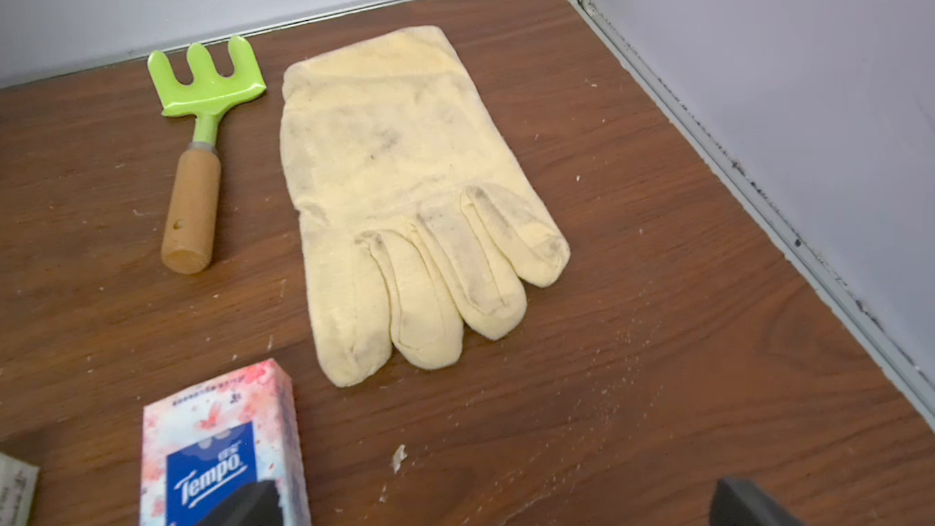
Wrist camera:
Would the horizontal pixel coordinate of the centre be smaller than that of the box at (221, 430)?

no

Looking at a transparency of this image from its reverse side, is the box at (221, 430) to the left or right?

right

